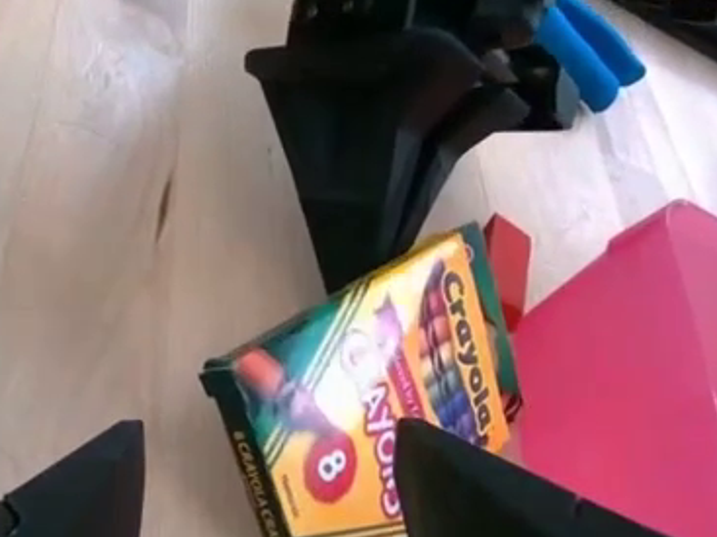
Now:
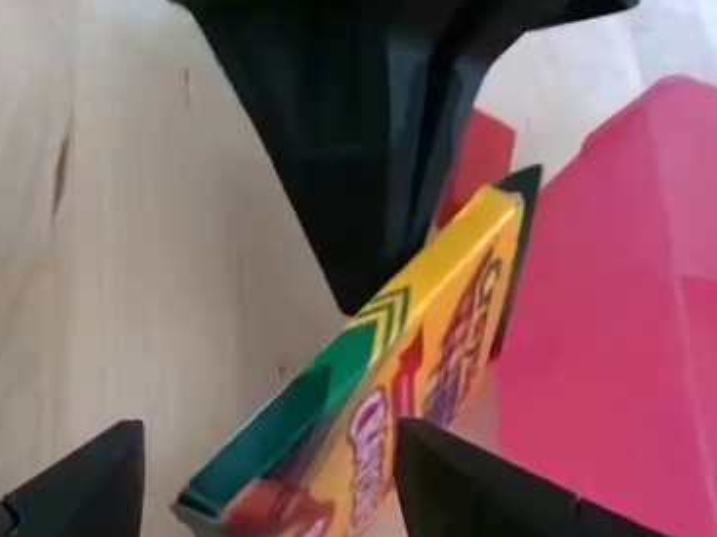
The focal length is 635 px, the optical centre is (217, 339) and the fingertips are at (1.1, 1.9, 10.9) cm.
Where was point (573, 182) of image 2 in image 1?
[597, 277]
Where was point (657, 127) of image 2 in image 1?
[675, 241]
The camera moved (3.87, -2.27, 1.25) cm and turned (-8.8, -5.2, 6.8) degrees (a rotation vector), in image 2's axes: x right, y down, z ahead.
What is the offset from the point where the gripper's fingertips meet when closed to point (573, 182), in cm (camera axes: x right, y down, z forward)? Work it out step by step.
Same point in image 1: (597, 277)
Lens distortion: small
With the camera's turn undone = (597, 277) rotated by (8.8, 5.2, -6.8) degrees = (678, 116)
Parallax in x = 678 − 573 = 105 px
Pixels from centre = 678 − 217 = 461 px
Depth = (focal length × move right − pixels from centre × move ahead) ÷ parallax = (635 × 3.87 − 461 × 1.25) ÷ 105 = (2457.45 − 576.25) ÷ 105 = 1881.2 ÷ 105 = 17.9 cm
Right of the camera = (x − centre x) × depth ÷ focal length = (573 − 217) × 17.9 ÷ 635 = 10.0 cm
Down from the camera = (y − centre y) × depth ÷ focal length = (182 − 339) × 17.9 ÷ 635 = -4.4 cm
From the fingertips = (right, down, depth) − fingertips = (10.0, -4.4, 17.9) − (1.1, 1.9, 10.9) = (8.9, -6.3, 7.0) cm
Between the fingers? no
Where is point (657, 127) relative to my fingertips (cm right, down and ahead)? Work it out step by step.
Same point in image 1: (675, 241)
Lens distortion: small
With the camera's turn undone = (675, 241) rotated by (8.8, 5.2, -6.8) degrees = (770, 61)
Parallax in x = 770 − 657 = 113 px
Pixels from centre = 770 − 217 = 553 px
Depth = (focal length × move right − pixels from centre × move ahead) ÷ parallax = (635 × 3.87 − 553 × 1.25) ÷ 113 = (2457.45 − 691.25) ÷ 113 = 1766.2 ÷ 113 = 15.6 cm
Right of the camera = (x − centre x) × depth ÷ focal length = (657 − 217) × 15.6 ÷ 635 = 10.8 cm
Down from the camera = (y − centre y) × depth ÷ focal length = (127 − 339) × 15.6 ÷ 635 = -5.2 cm
From the fingertips = (right, down, depth) − fingertips = (10.8, -5.2, 15.6) − (1.1, 1.9, 10.9) = (9.7, -7.1, 4.7) cm
Between the fingers? no
